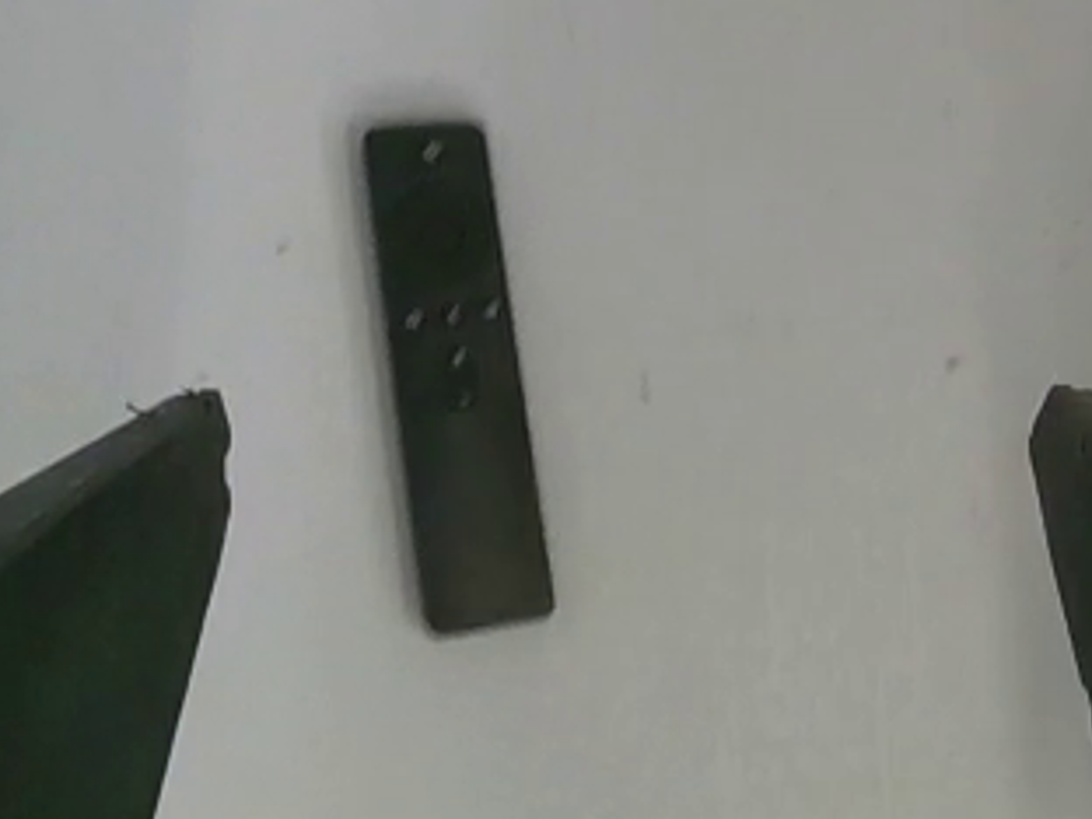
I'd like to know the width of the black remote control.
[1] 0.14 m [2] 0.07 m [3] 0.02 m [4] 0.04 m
[4]
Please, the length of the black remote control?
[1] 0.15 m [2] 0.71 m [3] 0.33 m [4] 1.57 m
[1]
